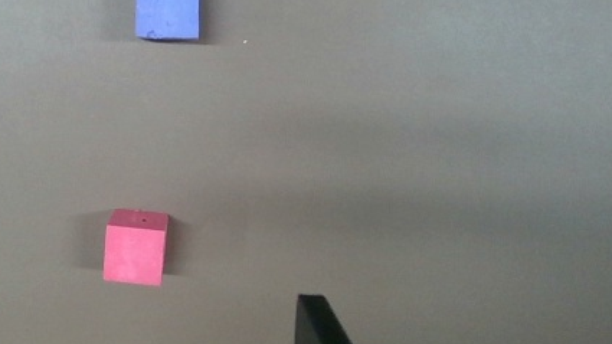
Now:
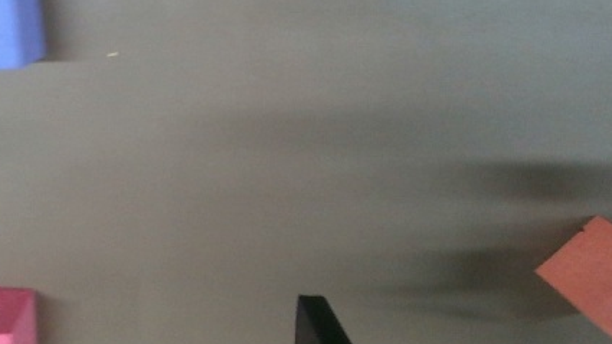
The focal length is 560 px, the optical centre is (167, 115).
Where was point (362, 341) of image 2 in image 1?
[410, 267]
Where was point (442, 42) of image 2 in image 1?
[469, 45]
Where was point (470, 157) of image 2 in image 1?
[488, 127]
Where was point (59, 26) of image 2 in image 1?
[211, 20]
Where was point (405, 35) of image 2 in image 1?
[444, 39]
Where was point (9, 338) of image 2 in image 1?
[163, 234]
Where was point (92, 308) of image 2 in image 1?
[211, 231]
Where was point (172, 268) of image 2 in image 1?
[273, 201]
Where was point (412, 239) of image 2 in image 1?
[448, 187]
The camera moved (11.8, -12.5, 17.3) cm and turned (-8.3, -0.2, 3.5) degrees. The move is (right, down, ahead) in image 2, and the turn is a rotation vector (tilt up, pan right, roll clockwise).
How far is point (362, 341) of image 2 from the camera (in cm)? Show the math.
Match in image 1: (410, 267)
Lens distortion: small
With the camera's turn undone = (410, 267) rotated by (8.3, 0.2, -3.5) degrees = (412, 168)
Shift in y = 168 − 341 = -173 px
Pixels from centre = 168 − 115 = 53 px
Depth = (focal length × move down − pixels from centre × move ahead) ÷ shift = (560 × (-12.5) − 53 × 17.3) ÷ (-173) = (-7000 − 916.9) ÷ (-173) = -7916.9 ÷ (-173) = 45.8 cm
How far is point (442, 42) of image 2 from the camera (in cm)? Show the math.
Match in image 1: (469, 45)
Lens distortion: small
With the camera's turn undone = (469, 45) rotated by (8.3, 0.2, -3.5) degrees = (474, -59)
Shift in y = -59 − 42 = -101 px
Pixels from centre = -59 − 115 = -174 px
Depth = (focal length × move down − pixels from centre × move ahead) ÷ shift = (560 × (-12.5) − (-174) × 17.3) ÷ (-101) = (-7000 − (-3010.2)) ÷ (-101) = -3989.8 ÷ (-101) = 39.5 cm
